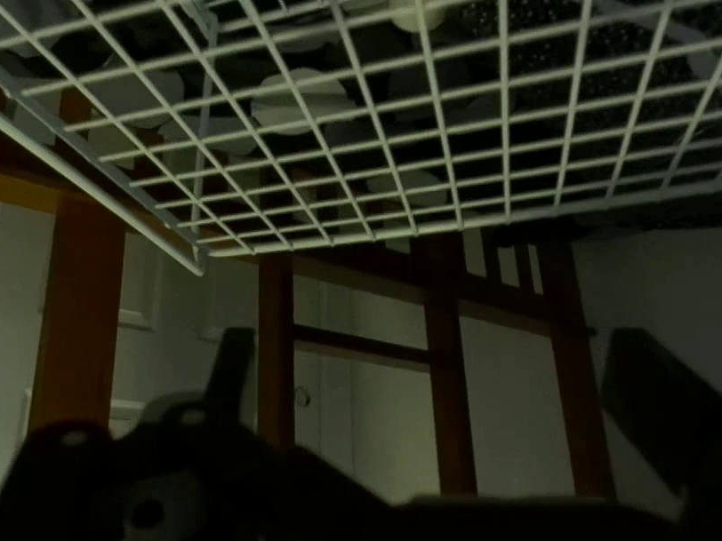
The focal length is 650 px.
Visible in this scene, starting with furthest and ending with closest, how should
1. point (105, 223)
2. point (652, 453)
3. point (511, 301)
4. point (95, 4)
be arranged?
point (511, 301), point (105, 223), point (95, 4), point (652, 453)

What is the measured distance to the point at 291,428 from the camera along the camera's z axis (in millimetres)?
945

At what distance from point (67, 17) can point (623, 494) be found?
1.215 m

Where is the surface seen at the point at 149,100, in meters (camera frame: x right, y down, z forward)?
(-0.226, -0.182, 0.683)

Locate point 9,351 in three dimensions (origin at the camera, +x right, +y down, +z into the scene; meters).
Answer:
(-0.808, 0.186, 1.432)

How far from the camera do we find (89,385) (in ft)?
2.284

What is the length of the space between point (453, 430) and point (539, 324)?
1.014 feet

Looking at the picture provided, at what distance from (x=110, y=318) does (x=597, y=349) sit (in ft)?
3.240

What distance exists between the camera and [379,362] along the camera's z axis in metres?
1.148

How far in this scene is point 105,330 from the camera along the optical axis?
72.7 centimetres

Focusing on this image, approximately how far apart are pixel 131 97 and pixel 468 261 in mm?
765

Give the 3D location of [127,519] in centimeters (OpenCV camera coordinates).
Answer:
(-4.0, 4.3, 10.9)

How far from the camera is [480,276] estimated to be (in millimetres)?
1252

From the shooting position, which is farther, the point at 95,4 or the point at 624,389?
the point at 95,4

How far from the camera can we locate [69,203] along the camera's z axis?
76.3 centimetres

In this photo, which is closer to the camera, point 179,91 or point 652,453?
point 652,453

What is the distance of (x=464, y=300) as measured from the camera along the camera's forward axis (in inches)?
47.60

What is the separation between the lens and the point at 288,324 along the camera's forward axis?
988 mm

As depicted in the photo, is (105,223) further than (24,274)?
No

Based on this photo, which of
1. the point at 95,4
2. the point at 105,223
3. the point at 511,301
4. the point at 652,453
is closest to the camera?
the point at 652,453

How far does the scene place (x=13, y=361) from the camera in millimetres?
1429

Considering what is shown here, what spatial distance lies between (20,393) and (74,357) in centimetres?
85.9

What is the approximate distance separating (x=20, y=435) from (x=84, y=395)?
2.765 ft
